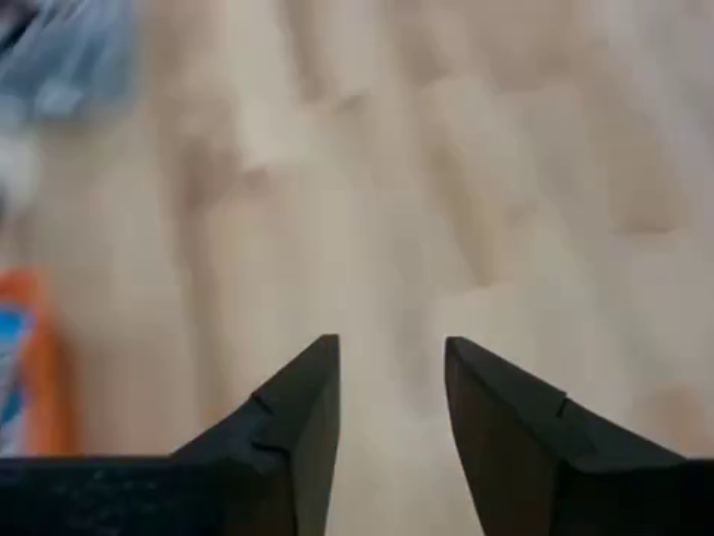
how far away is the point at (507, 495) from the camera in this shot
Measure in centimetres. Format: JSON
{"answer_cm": 7.4}
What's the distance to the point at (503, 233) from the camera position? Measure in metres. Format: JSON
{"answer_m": 0.294}
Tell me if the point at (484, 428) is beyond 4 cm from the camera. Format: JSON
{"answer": true}
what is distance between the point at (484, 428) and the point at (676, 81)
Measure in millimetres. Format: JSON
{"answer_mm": 374}
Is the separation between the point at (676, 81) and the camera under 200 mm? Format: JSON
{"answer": false}
